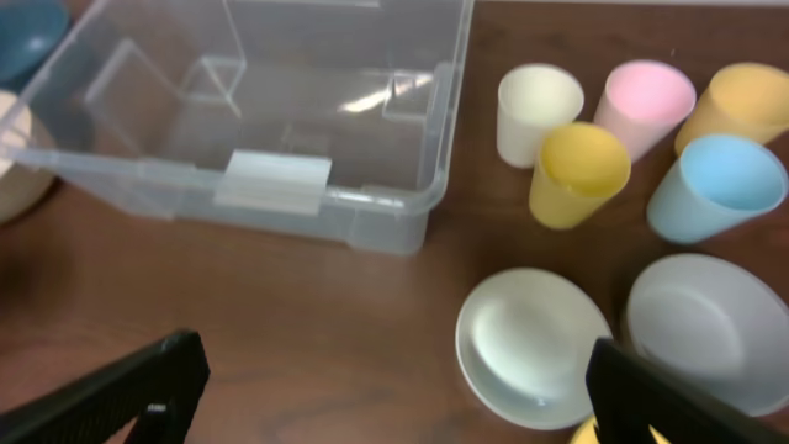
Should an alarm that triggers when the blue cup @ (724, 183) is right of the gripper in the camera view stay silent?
No.

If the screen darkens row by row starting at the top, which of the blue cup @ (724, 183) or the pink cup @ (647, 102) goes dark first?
The pink cup.

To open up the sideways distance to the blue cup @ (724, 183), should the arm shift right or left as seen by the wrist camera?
Left.

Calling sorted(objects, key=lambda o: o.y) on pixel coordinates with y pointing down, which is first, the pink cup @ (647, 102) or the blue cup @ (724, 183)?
The pink cup.

